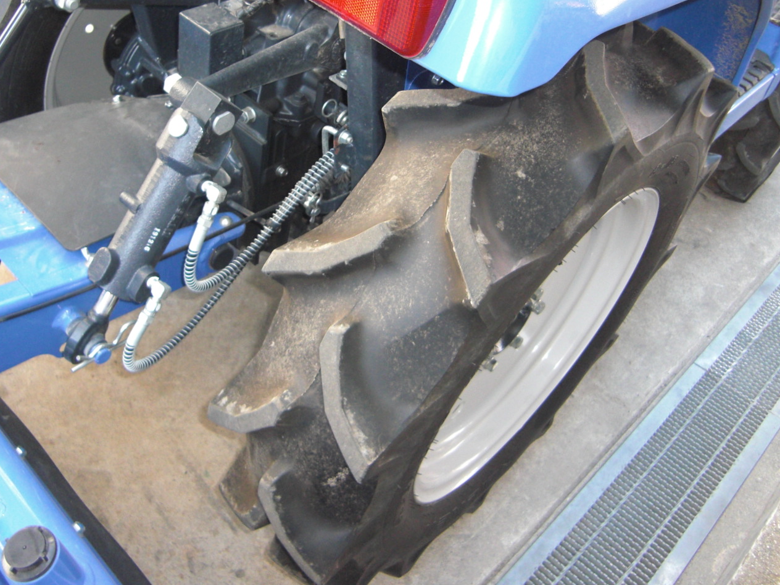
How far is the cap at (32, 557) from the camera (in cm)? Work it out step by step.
Edges: (29, 526), (29, 581)
Physical size ≈ 4.4 cm
Size in pixels = 581 - 526 = 55 px
Focal length ≈ 800 px
Depth = focal length * physical size / size in pixels = 800 * 4.4 / 55 = 64.0 cm
